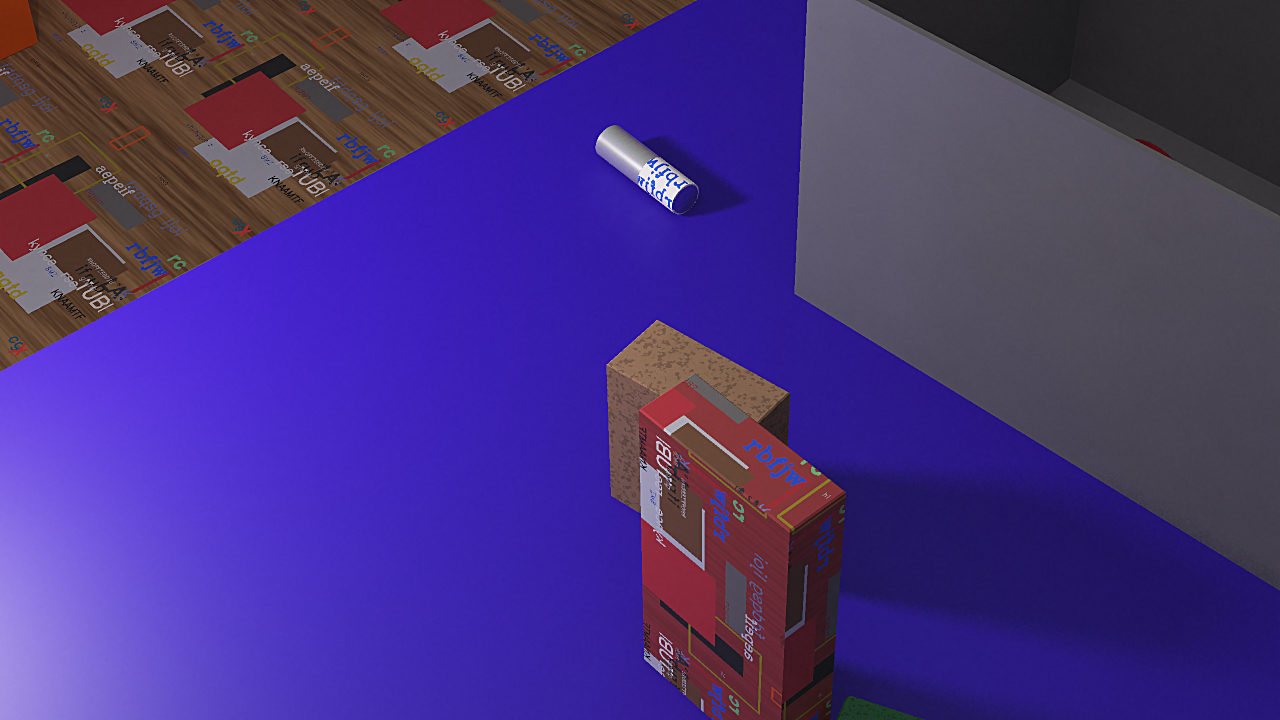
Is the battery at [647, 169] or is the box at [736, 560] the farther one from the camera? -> battery
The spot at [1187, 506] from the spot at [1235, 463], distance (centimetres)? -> 5.1
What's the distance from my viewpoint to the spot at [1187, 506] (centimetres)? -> 120.2
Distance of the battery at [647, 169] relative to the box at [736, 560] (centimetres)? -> 40.7
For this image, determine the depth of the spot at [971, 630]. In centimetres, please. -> 117.3
